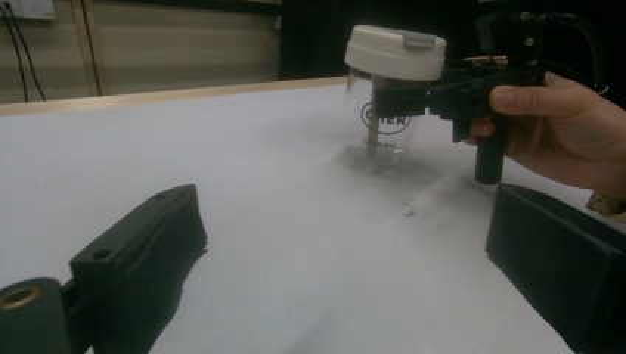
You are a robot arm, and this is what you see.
> Measure the width of the white lid from the image. Measure in mm. A rough figure will do. Answer in a sentence.
From the image, the width of the white lid is estimated at 38 millimetres.
> Guess the length of the white lid. Measure in mm. A rough figure will do. Answer in a sentence.
Tip to tip, the white lid measures about 79 millimetres.
> what is distance of the white lid to the camera
Measure in mm. A rough figure will do. Answer in a sentence.
Measured from the camera, the white lid is 246 millimetres away.
